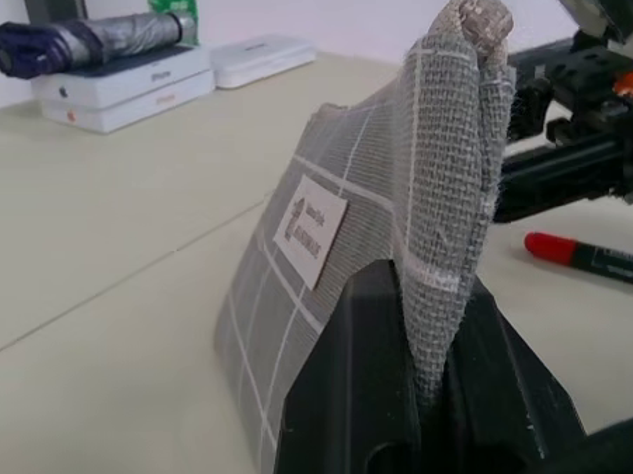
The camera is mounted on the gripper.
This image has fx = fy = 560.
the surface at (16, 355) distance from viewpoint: 29.5 cm
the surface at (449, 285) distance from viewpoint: 6.5 cm
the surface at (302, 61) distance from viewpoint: 79.5 cm
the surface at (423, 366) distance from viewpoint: 6.4 cm
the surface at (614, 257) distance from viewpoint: 34.8 cm
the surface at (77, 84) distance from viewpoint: 54.7 cm
